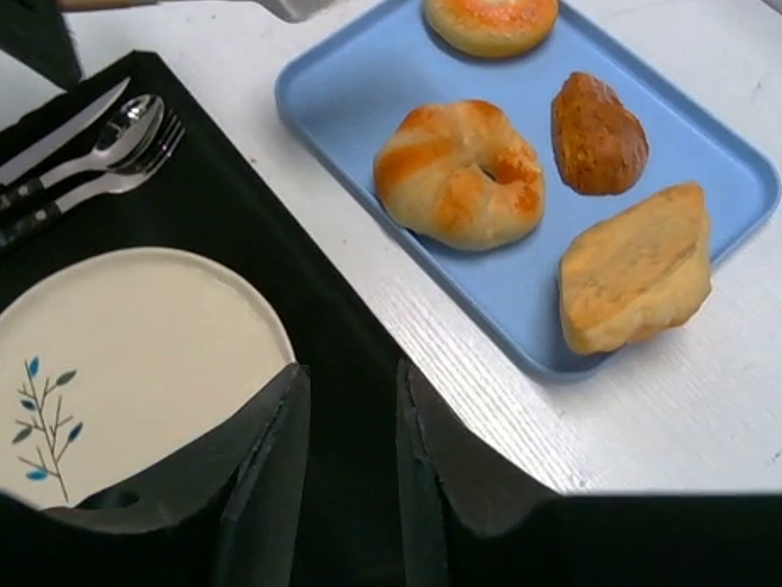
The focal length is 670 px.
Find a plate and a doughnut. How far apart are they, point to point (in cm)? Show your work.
Plate: pixel (136, 348), depth ≈ 39.9 cm
Doughnut: pixel (457, 177), depth ≈ 40.0 cm
Gap in the image plane ≈ 21.9 cm
Depth gap = 40.0 − 39.9 = 0.1 cm
Total distance = √(gap in the image plane² + depth gap²) = √(21.9² + 0.1²) = 21.9 cm
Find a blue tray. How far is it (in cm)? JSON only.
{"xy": [348, 92], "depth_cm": 48.4}
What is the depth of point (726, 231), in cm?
42.7
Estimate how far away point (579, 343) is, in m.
0.337
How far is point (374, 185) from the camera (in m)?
0.450
